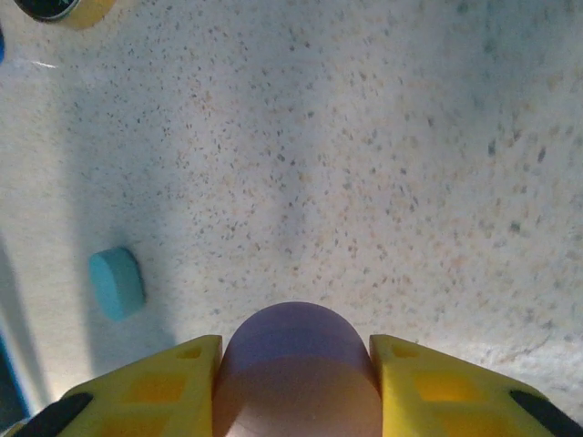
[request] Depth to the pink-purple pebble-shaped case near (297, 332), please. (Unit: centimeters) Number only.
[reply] 8.0
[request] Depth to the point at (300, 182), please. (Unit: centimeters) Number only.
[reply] 18.6
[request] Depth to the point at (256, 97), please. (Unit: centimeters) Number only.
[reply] 18.8
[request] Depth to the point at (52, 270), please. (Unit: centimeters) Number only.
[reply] 39.3
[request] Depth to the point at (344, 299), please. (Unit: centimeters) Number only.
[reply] 18.8
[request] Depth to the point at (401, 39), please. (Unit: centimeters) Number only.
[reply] 14.3
